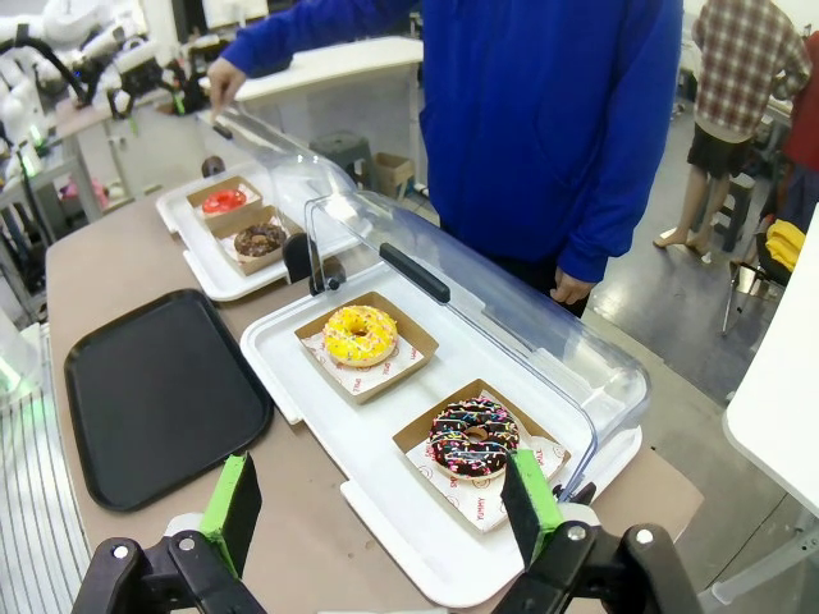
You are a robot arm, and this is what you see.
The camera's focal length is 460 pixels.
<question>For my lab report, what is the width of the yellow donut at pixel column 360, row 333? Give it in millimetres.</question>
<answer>roughly 92 mm</answer>
